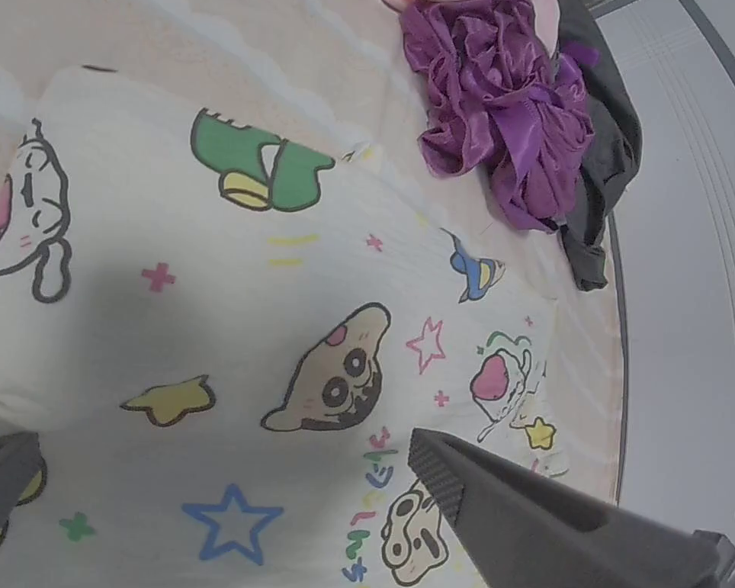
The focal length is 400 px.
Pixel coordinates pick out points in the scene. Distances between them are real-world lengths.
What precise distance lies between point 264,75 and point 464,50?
0.186 meters

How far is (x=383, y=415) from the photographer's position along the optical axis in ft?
0.466

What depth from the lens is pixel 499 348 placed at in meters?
0.207

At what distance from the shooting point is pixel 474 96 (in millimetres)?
270

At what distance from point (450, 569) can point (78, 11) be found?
267 millimetres

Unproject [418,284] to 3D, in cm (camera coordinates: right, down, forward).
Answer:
(2.0, -0.4, 16.1)

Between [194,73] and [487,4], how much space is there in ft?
0.810

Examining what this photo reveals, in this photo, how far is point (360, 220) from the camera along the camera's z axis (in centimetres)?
14.0

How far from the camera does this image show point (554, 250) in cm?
48.1

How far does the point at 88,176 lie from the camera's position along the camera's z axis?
79mm

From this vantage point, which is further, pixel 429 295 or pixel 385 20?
pixel 385 20

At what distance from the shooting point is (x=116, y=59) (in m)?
0.102

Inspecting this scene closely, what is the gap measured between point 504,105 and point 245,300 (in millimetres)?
266

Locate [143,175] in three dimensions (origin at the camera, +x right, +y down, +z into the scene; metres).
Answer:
(-0.057, -0.031, 0.089)

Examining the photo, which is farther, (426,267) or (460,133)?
(460,133)

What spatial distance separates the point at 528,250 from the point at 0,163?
1.348ft

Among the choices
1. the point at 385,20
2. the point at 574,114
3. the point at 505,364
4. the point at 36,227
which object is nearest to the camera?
the point at 36,227

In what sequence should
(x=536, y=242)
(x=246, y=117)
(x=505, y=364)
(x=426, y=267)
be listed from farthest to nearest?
(x=536, y=242) → (x=505, y=364) → (x=426, y=267) → (x=246, y=117)

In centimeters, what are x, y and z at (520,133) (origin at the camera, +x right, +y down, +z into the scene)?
(11.9, -11.3, 28.9)

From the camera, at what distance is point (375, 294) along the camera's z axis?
14.1 centimetres

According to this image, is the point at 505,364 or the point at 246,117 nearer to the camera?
the point at 246,117

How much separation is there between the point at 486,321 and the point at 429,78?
0.164 meters

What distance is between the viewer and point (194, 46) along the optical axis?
12.8cm
